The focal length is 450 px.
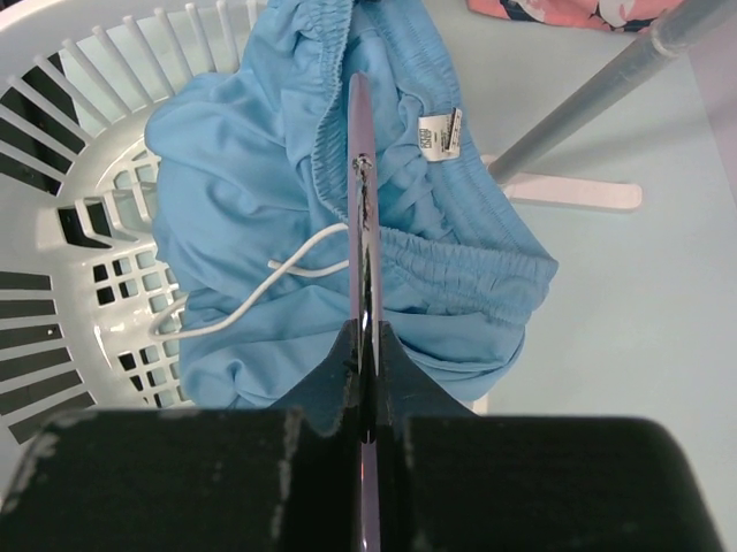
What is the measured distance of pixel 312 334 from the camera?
0.390 m

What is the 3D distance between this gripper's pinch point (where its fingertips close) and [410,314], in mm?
161

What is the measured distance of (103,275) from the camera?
0.416 metres

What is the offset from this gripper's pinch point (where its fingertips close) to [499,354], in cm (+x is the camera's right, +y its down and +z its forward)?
(8.6, 3.4, 15.4)

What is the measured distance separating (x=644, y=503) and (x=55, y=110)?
1.424ft

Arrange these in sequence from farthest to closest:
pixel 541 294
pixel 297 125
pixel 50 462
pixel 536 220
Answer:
pixel 536 220 > pixel 297 125 > pixel 541 294 > pixel 50 462

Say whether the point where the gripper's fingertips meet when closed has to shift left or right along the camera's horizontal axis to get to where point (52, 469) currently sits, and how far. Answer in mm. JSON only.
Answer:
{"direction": "left", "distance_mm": 22}

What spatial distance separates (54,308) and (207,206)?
163mm

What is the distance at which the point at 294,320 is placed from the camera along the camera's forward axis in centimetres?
39.5

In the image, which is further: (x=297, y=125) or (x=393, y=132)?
(x=297, y=125)

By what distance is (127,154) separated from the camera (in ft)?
1.390

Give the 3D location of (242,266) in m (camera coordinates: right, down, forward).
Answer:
(-0.113, -0.011, 0.387)

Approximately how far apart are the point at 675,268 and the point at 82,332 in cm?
63.8

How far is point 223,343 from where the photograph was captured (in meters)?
0.385

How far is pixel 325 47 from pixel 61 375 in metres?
0.329

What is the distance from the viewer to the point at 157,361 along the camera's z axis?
419 mm

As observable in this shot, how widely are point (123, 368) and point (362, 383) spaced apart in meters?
0.398

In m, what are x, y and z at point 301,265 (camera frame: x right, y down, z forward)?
(-0.064, -0.012, 0.399)

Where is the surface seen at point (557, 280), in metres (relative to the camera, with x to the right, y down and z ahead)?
(0.207, 0.001, 0.504)

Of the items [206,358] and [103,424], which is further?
[206,358]

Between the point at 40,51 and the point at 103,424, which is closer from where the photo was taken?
the point at 103,424

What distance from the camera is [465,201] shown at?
322 mm

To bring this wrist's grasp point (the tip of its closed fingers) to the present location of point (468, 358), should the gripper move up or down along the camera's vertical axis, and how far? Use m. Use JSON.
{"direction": "down", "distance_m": 0.037}

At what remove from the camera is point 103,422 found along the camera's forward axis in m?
0.034

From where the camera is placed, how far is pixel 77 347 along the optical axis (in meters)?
0.393

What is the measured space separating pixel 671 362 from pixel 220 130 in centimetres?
54.6

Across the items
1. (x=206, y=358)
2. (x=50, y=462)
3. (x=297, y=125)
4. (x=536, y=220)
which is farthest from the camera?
(x=536, y=220)
